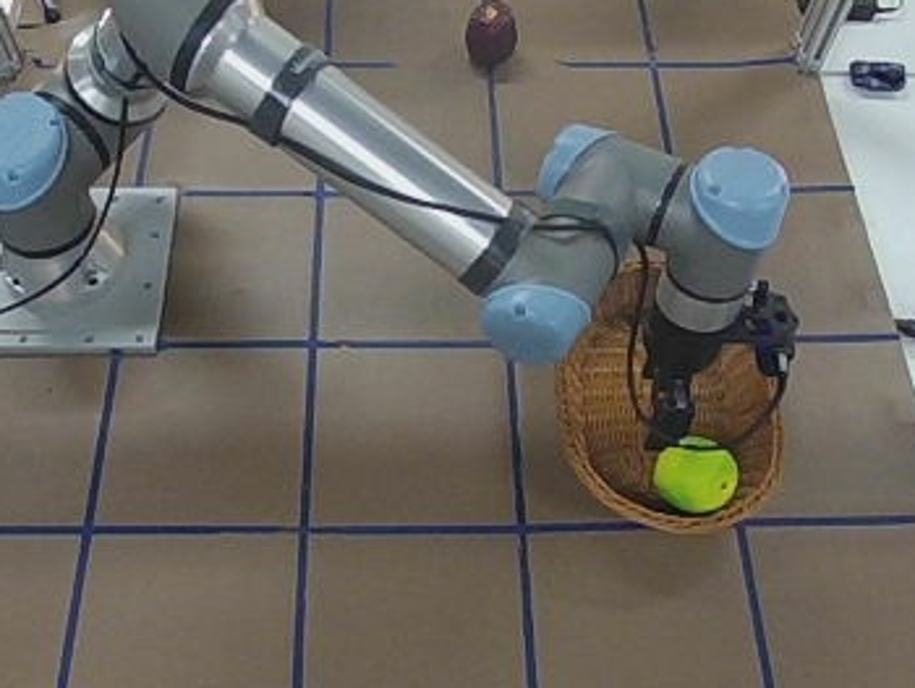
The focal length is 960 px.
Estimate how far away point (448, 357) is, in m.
1.175
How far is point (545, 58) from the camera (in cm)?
142.5
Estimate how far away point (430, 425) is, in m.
1.128
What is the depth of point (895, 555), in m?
1.043
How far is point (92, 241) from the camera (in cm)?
113.6
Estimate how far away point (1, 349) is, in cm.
117.7
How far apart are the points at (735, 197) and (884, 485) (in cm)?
52.0
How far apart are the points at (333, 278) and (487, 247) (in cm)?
53.3
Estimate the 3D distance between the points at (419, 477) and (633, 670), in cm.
30.7
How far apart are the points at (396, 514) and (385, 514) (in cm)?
1.2
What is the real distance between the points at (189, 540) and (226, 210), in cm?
46.6
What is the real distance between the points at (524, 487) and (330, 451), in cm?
22.5
